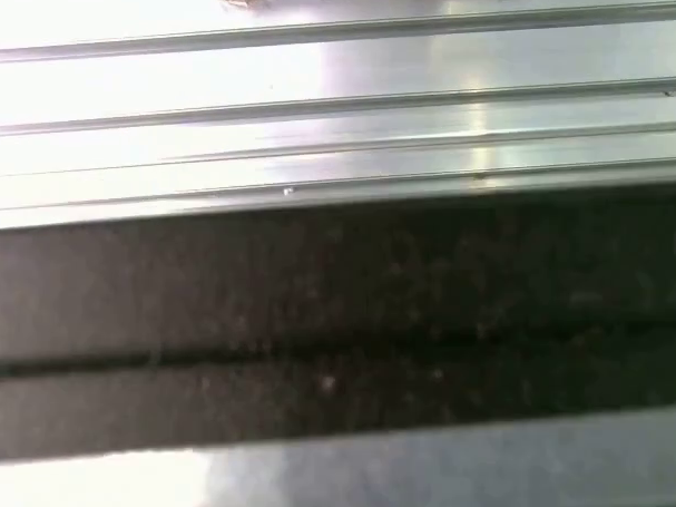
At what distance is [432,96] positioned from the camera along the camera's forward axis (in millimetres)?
212

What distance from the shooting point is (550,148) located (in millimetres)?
213

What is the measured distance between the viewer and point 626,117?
212 mm

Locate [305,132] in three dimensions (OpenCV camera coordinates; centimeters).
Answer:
(-1.6, -5.8, 21.2)

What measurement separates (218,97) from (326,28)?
0.06 metres

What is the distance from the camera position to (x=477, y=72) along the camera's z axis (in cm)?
21.0

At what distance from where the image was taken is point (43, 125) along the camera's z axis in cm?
20.9

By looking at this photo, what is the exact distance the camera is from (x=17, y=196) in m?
0.21

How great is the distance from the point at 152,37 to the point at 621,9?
0.22m

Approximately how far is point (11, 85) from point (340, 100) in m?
0.16

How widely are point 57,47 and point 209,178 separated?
97 mm

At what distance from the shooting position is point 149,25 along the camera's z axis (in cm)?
21.0

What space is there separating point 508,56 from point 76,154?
0.696 feet

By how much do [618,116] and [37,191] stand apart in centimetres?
28.4

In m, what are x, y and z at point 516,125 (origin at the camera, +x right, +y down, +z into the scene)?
(0.085, -0.061, 0.211)

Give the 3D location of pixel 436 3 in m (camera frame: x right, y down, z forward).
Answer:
(0.046, -0.118, 0.208)

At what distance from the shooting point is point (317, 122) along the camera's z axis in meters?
0.21

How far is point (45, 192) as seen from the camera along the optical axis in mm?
213
